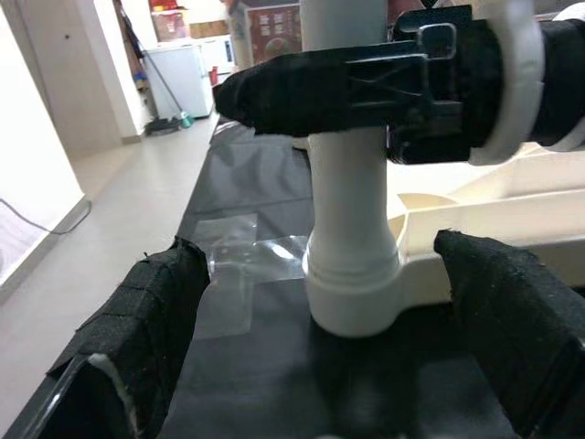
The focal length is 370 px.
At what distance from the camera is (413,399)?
0.526 feet

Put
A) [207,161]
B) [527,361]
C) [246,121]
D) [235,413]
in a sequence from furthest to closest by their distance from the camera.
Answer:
[207,161] > [235,413] > [246,121] > [527,361]

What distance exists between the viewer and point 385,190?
0.584ft

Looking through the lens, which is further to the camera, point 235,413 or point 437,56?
point 235,413

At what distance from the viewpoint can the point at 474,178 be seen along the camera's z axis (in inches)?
11.84

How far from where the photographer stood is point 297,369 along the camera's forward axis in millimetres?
181

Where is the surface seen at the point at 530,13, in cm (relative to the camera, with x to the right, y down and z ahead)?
(7.7, -6.6, 11.4)

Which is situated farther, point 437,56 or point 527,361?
point 437,56

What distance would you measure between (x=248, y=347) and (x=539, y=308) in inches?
6.16

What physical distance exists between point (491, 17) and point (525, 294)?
97 millimetres

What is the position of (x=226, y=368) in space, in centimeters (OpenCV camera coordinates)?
(-3.2, 7.5, 18.6)

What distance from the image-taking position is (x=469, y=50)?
114 millimetres

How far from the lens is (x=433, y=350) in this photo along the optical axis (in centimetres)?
18.0

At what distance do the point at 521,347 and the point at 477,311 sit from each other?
14 mm

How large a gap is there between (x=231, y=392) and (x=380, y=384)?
0.07 metres

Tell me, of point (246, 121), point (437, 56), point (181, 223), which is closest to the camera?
point (437, 56)

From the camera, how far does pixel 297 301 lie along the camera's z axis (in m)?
0.22

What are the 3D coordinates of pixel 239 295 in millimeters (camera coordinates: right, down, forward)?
(-32, 48, 233)

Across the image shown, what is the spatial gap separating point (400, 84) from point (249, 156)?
369 millimetres

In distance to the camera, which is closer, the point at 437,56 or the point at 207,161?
the point at 437,56

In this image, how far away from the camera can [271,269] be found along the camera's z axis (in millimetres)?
253

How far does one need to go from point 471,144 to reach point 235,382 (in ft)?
0.49

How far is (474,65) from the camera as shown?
0.11 metres
